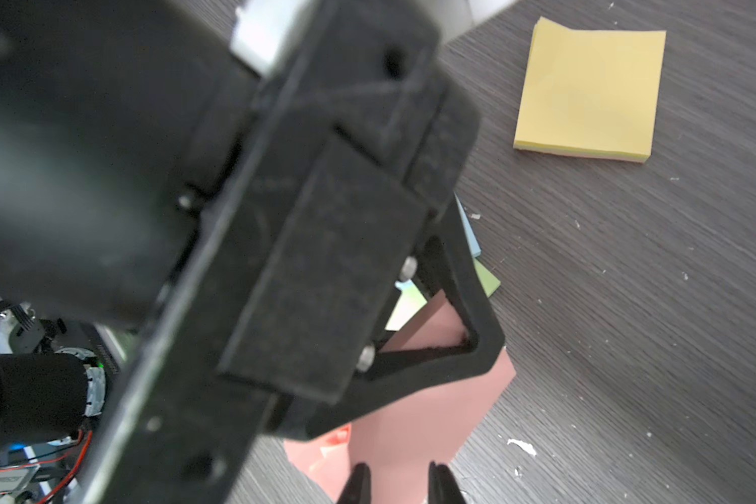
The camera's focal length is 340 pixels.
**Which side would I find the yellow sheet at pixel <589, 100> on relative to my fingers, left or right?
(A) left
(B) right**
(B)

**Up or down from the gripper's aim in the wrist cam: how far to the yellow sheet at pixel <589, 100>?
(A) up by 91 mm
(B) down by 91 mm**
(A)

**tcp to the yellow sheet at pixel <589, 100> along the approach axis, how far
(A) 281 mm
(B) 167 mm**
(B)

